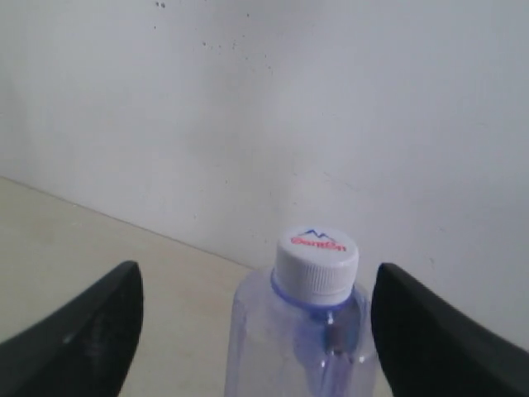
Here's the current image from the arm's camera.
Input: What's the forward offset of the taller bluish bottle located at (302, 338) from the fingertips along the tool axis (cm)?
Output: ~2.2 cm
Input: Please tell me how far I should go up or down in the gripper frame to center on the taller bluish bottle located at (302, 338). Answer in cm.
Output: Down 3.8 cm
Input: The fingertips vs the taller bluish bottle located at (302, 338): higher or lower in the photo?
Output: Higher
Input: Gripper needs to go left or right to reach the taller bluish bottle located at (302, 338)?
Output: Right
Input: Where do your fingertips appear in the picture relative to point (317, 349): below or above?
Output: Above
